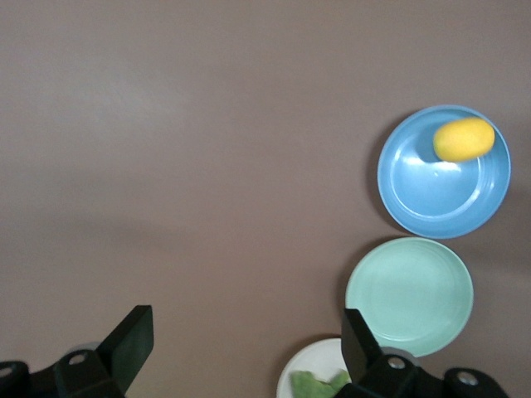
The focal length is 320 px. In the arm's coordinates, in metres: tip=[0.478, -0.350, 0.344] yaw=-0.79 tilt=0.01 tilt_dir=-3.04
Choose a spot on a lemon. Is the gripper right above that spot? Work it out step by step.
Lemon: at (461, 140)
Where the gripper would land: (263, 220)
Gap right in the picture ≈ 0.277 m
Gap up in the picture ≈ 0.113 m
Picture right, in the arm's axes = (cos(yaw), sin(yaw)) = (cos(-0.79), sin(-0.79)) = (0.704, -0.710)
Picture up, in the arm's axes = (-sin(yaw), cos(yaw)) = (0.710, 0.704)
Move = gap right * picture right + gap up * picture up = 0.277 * (0.704, -0.710) + 0.113 * (0.710, 0.704) = (0.275, -0.117) m
New position = tip + move = (0.478, -0.350) + (0.275, -0.117) = (0.753, -0.467) m
Distance to move = sqrt(0.275^2 + (-0.117)^2) = 0.299 m
Lined up (within 0.02 m)? 0.299 >= 0.02, so no
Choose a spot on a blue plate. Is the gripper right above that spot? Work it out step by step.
Blue plate: at (440, 199)
Where the gripper would land: (263, 220)
Gap right in the picture ≈ 0.275 m
Gap up in the picture ≈ 0.027 m
Picture right, in the arm's axes = (cos(yaw), sin(yaw)) = (cos(-0.79), sin(-0.79)) = (0.704, -0.710)
Picture up, in the arm's axes = (-sin(yaw), cos(yaw)) = (0.710, 0.704)
Move = gap right * picture right + gap up * picture up = 0.275 * (0.704, -0.710) + 0.027 * (0.710, 0.704) = (0.213, -0.176) m
New position = tip + move = (0.478, -0.350) + (0.213, -0.176) = (0.691, -0.526) m
Distance to move = sqrt(0.213^2 + (-0.176)^2) = 0.276 m
Lined up (within 0.02 m)? 0.276 >= 0.02, so no
